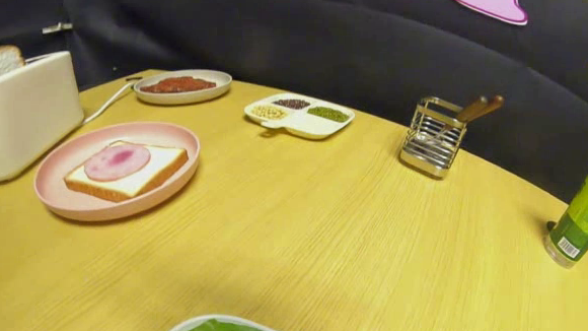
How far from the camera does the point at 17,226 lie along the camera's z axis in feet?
0.875

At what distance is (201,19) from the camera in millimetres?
746

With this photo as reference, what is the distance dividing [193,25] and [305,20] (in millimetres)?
305

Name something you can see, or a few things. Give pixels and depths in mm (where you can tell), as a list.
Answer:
- pink plate (69, 193): 311 mm
- white tray (241, 322)
- white toaster (10, 117): 312 mm
- ham-topped bread slice (125, 170): 324 mm
- round wooden table (302, 249): 285 mm

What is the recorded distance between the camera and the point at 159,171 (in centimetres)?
33.3

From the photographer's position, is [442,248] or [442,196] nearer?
[442,248]

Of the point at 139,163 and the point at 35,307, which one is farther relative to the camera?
the point at 139,163

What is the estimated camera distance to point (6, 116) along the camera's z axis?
304mm

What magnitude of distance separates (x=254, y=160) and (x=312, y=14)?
422 mm

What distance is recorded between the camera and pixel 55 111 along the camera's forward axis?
1.343 ft

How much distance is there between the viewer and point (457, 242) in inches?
12.43

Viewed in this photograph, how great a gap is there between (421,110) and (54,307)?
0.493 metres

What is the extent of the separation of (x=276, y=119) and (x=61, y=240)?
0.365 metres

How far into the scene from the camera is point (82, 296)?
205mm

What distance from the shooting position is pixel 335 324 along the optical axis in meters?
0.215

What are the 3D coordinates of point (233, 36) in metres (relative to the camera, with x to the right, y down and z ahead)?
(-0.127, -0.363, 0.734)

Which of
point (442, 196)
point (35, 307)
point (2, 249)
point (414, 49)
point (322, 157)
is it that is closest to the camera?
point (35, 307)

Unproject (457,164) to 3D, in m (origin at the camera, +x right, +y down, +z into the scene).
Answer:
(0.258, -0.017, 0.487)
